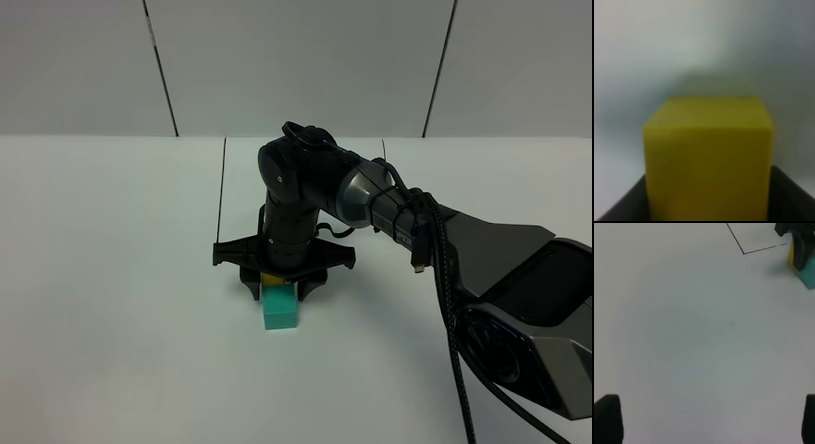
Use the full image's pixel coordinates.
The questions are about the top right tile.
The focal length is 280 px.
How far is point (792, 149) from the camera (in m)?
0.132
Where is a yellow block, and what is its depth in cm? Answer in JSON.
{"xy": [709, 156], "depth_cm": 9.7}
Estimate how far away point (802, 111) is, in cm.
12.5
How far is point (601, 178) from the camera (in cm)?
14.8
